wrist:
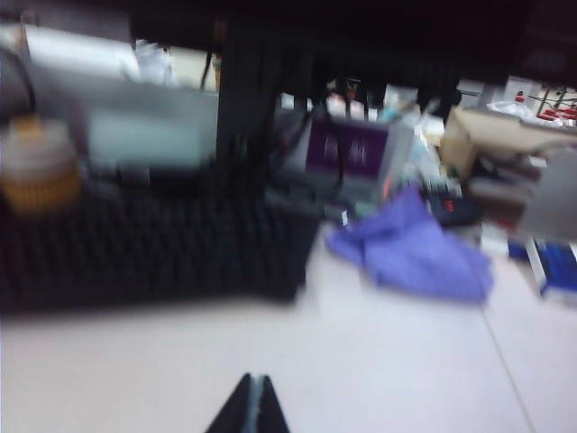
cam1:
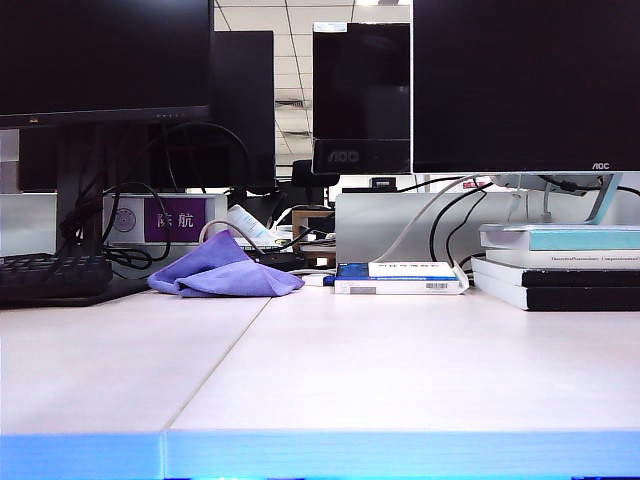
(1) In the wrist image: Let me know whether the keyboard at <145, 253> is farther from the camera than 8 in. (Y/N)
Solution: Y
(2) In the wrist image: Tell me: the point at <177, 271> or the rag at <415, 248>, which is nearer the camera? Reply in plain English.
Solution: The point at <177, 271> is closer.
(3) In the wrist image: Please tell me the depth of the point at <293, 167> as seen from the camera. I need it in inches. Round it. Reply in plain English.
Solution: 24 in or so.
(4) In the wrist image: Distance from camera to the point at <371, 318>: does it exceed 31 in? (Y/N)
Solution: N
